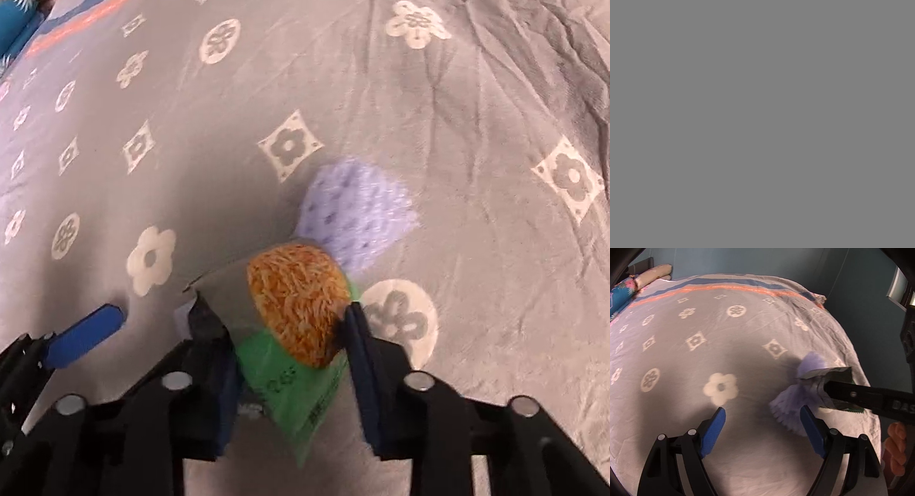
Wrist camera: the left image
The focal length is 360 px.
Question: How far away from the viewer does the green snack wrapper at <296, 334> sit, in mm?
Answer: about 112 mm

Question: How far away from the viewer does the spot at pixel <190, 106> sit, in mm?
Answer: about 256 mm

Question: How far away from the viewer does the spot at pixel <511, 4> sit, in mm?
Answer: about 163 mm

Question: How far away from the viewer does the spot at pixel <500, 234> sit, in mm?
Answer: about 149 mm

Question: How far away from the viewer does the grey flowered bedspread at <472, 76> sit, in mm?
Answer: about 172 mm

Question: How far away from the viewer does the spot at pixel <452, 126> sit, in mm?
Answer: about 172 mm

